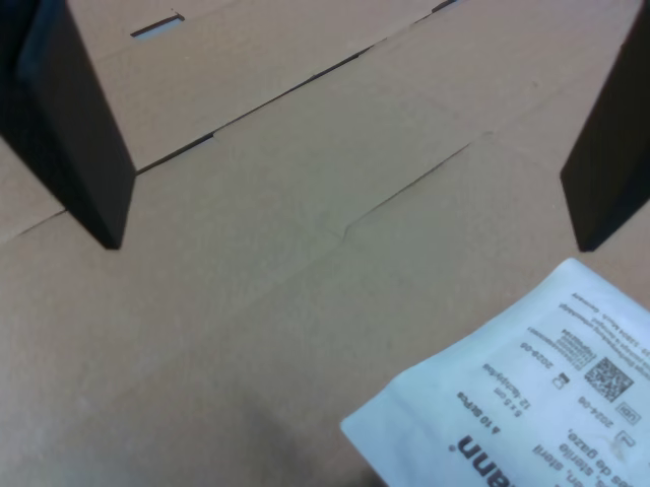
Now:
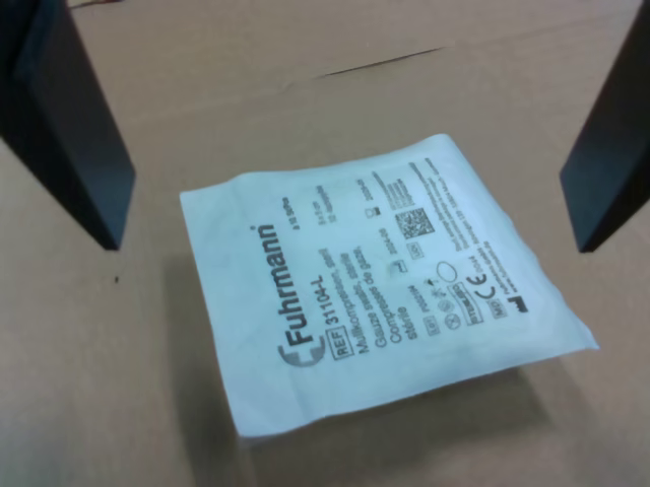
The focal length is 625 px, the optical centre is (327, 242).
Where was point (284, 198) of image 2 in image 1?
[460, 393]
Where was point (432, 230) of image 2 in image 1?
[630, 382]
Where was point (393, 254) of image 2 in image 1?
[610, 426]
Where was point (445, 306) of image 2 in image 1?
out of view
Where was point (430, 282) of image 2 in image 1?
out of view
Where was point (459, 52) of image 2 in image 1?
[488, 143]
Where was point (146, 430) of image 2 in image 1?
out of view
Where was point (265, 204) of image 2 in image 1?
[444, 409]
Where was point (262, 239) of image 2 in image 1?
[470, 460]
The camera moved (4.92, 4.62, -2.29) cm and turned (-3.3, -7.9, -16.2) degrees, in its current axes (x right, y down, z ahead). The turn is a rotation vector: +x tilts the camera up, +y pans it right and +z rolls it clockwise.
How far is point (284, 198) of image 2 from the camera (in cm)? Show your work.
Match in image 1: (460, 393)
Lens distortion: small
Without the rotation = (460, 393) rotated by (3.3, 7.9, 16.2) degrees = (505, 404)
Disparity in x = 505 - 284 = 221 px
Pixels from centre = 505 - 327 = 178 px
Depth = (focal length × move right - pixels from centre × move ahead) / disparity = (625 × 4.92 - 178 × (-2.29)) / 221 = (3075 - (-407.62)) / 221 = 3482.62 / 221 = 15.8 cm
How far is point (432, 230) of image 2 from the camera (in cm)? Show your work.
Match in image 1: (630, 382)
Lens distortion: small
Without the rotation = (630, 382) rotated by (3.3, 7.9, 16.2) degrees = (687, 450)
Disparity in x = 687 - 432 = 255 px
Pixels from centre = 687 - 327 = 360 px
Depth = (focal length × move right - pixels from centre × move ahead) / disparity = (625 × 4.92 - 360 × (-2.29)) / 255 = (3075 - (-824.4)) / 255 = 3899.4 / 255 = 15.3 cm
